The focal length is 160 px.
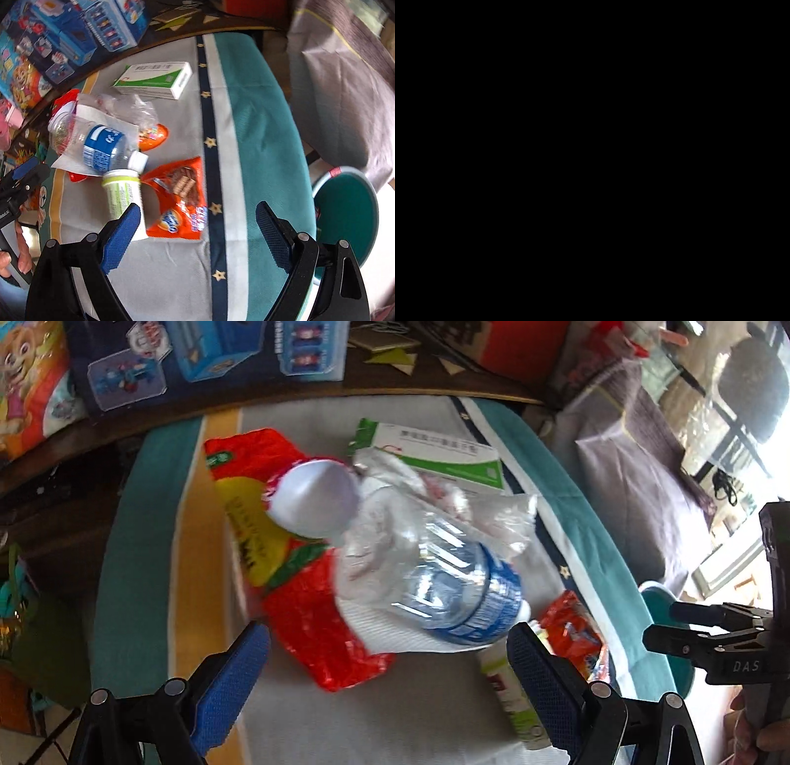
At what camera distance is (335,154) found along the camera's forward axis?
0.281 metres

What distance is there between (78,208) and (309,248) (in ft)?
1.076

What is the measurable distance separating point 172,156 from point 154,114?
0.064m

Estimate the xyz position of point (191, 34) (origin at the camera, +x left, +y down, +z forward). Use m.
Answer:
(0.016, -0.325, 0.322)

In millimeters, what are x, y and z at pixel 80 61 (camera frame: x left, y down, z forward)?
(374, -320, 338)

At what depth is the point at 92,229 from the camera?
8.27 inches

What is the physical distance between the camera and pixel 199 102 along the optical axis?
0.250 m

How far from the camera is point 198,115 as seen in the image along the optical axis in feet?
0.794

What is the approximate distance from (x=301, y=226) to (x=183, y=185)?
15.8 centimetres

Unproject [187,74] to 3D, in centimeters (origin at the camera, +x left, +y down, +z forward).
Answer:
(1.8, -15.6, 26.5)

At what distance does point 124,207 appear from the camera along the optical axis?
0.169 m

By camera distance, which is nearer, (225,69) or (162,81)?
(162,81)

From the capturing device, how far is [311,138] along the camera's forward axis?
37.1 cm

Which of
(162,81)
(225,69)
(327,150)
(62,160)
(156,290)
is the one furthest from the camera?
(327,150)

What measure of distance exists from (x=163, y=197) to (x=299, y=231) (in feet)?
0.575

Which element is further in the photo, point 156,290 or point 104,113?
point 104,113

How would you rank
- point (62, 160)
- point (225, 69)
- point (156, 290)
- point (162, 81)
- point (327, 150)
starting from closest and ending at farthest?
point (156, 290)
point (62, 160)
point (162, 81)
point (225, 69)
point (327, 150)

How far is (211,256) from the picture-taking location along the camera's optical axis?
0.561 feet

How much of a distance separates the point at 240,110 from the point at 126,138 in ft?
0.557

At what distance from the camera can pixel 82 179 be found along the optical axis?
0.748 ft

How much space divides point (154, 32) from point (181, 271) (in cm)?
57.3

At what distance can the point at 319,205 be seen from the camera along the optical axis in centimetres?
35.1

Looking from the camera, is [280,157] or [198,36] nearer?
[280,157]
